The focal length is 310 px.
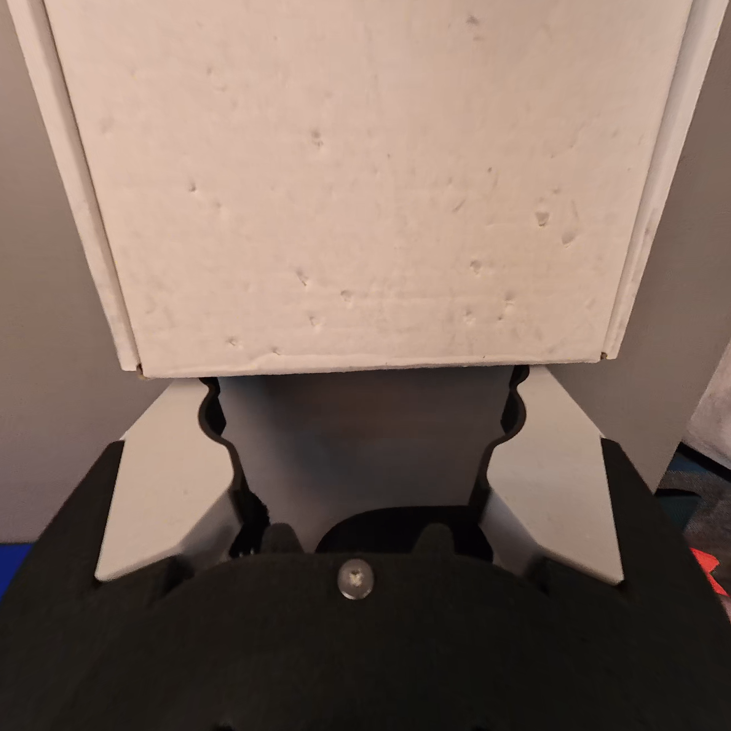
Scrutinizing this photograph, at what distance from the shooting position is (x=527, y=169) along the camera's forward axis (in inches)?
3.16

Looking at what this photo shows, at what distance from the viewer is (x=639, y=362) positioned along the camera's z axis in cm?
16.4

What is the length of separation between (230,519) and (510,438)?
0.071 m

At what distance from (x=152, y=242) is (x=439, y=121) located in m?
0.079

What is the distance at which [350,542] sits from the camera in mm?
180

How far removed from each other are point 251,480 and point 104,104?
0.162 metres

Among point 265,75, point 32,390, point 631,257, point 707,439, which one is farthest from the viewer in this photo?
point 707,439

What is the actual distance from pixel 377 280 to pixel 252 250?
35 mm

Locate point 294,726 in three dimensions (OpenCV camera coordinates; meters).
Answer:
(-0.009, 0.044, 0.037)

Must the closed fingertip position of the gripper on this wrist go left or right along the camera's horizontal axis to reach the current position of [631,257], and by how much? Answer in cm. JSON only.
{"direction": "right", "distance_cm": 7.9}

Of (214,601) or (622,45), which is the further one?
(622,45)

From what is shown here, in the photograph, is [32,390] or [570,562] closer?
[570,562]

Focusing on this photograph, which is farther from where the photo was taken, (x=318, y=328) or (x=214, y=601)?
(x=318, y=328)

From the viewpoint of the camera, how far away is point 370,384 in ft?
0.520

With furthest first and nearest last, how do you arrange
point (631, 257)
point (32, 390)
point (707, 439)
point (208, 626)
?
point (707, 439) > point (32, 390) > point (631, 257) > point (208, 626)

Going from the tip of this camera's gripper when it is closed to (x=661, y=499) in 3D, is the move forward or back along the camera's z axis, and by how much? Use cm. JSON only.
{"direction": "forward", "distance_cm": 20.3}

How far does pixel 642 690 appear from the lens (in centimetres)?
4.2

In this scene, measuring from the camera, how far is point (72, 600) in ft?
0.168

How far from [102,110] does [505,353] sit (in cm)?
12.2

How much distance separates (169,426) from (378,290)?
70 mm

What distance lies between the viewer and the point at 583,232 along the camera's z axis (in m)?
0.087

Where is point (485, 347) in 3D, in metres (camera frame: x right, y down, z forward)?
(0.038, -0.006, 0.097)

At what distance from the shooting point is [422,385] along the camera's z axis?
0.161 meters

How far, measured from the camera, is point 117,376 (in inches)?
5.78

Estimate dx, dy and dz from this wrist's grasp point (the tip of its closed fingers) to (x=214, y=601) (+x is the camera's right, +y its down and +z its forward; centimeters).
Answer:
(-2.3, 5.1, -10.5)

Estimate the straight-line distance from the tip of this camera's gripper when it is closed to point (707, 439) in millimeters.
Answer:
314

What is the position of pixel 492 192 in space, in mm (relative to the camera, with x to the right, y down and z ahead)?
(34, -46, 82)
